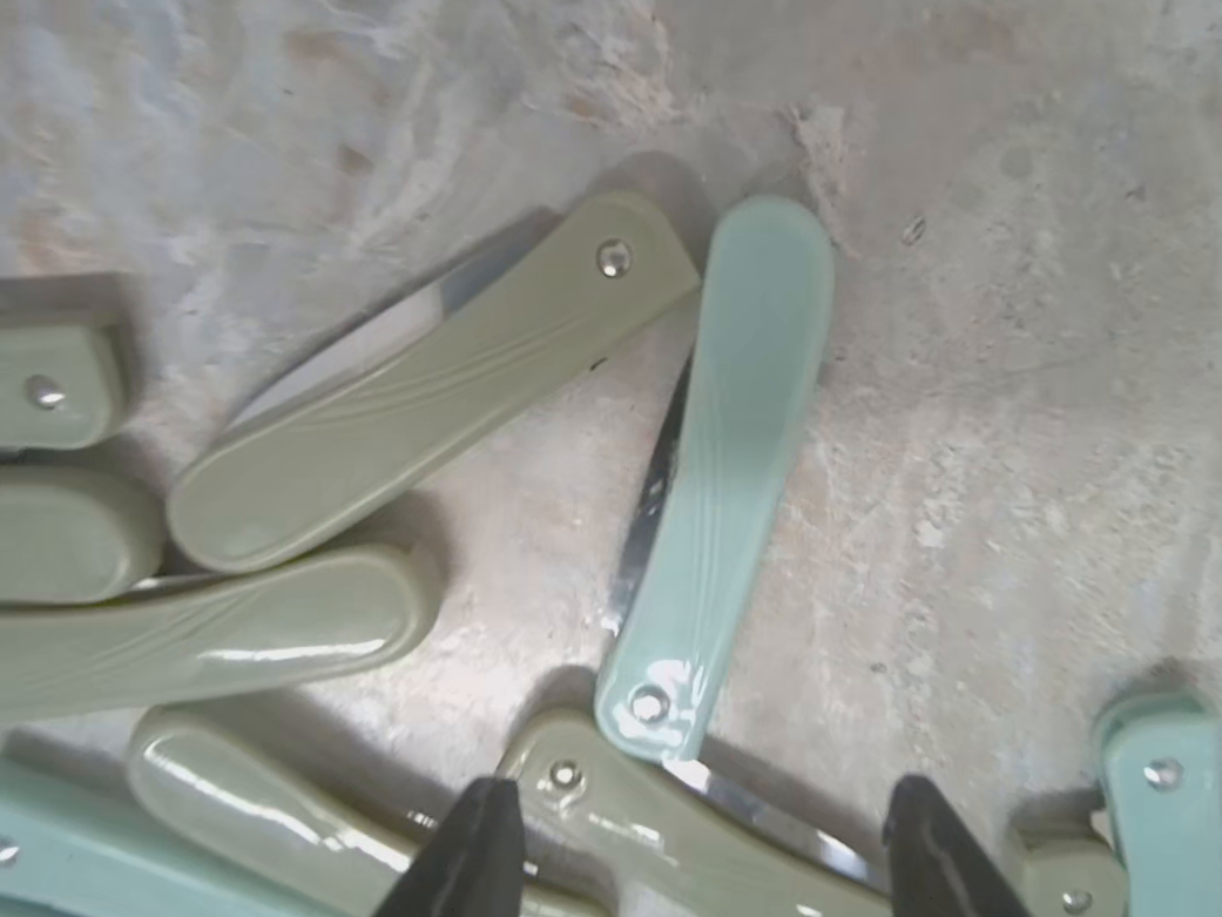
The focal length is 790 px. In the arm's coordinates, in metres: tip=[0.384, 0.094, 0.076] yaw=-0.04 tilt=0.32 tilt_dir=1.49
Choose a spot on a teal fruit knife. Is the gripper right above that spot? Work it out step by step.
Teal fruit knife: pixel (722, 469)
Going straight down, the gripper lands at: (699, 597)
Error right in the image ≈ 0.004 m
Error up in the image ≈ 0.024 m
Image right, in the arm's axes = (cos(yaw), sin(yaw)) = (cos(-0.04), sin(-0.04)) = (0.999, -0.040)
Image up, in the arm's axes = (-sin(yaw), cos(yaw)) = (0.040, 0.999)
Move = error right × image right + error up × image up = 0.004 × (0.999, -0.040) + 0.024 × (0.040, 0.999) = (0.005, 0.024) m
Target = tip + move = (0.384, 0.094) + (0.005, 0.024) = (0.389, 0.118) m
Distance to move = √(0.005² + 0.024²) = 0.025 m
Lined up (within 0.02 m)? 0.025 ≥ 0.02, so no
